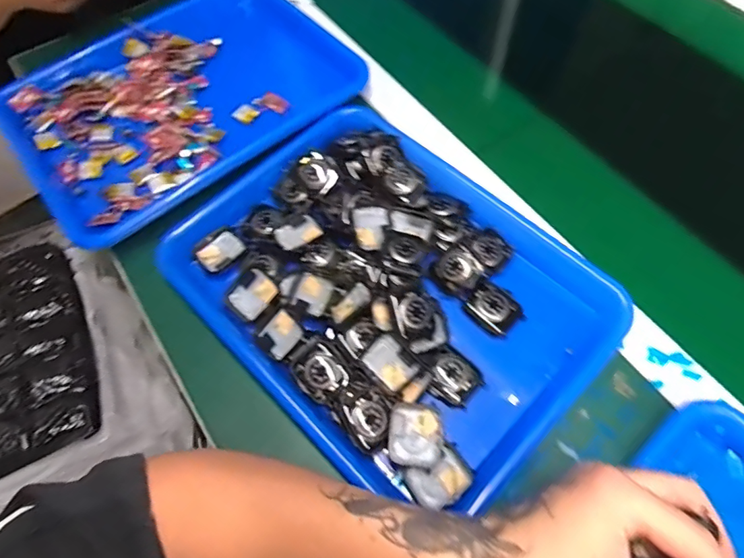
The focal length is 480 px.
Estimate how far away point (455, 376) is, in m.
0.36
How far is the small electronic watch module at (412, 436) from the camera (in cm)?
34.7
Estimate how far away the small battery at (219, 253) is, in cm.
43.5
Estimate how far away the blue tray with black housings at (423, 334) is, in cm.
40.0
